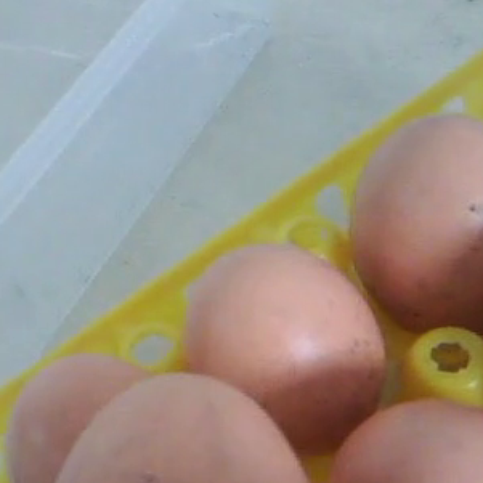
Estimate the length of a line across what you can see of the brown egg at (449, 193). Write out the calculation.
Physical size ≈ 4.5 cm
Edge pixels: (449, 114), (449, 324)
Size in pixels = 324 − 114 = 210 px
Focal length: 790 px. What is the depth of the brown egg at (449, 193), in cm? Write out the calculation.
Depth = focal length × physical size ÷ size in pixels = 790 × 4.5 ÷ 210 = 16.9 cm
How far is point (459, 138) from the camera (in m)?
0.166
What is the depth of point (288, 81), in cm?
29.7
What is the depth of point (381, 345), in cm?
16.7
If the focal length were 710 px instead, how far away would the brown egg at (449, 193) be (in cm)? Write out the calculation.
Depth = focal length × physical size ÷ size in pixels = 710 × 4.5 ÷ 210 = 15.2 cm
